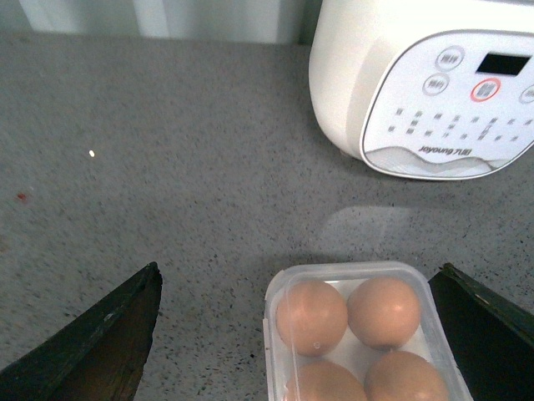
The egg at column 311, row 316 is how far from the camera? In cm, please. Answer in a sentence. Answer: In camera coordinates, the egg at column 311, row 316 has a depth of 17.7 cm.
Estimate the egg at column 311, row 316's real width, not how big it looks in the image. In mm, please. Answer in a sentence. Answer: For the egg at column 311, row 316, the width is 39 mm.
